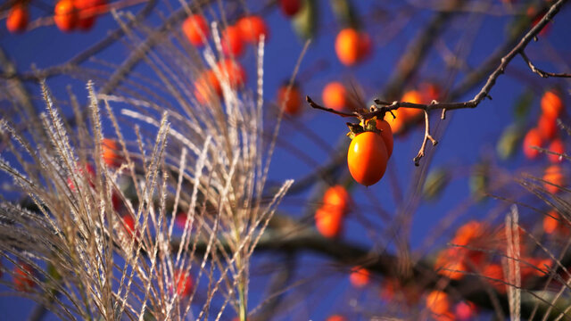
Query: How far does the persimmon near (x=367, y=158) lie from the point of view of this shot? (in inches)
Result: About 22.9 in from the camera.
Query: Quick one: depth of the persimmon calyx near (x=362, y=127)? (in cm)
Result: Estimated at 61.5 cm.
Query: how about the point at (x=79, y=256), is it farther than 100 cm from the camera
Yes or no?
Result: No.
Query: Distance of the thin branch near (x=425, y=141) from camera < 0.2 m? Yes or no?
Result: No.
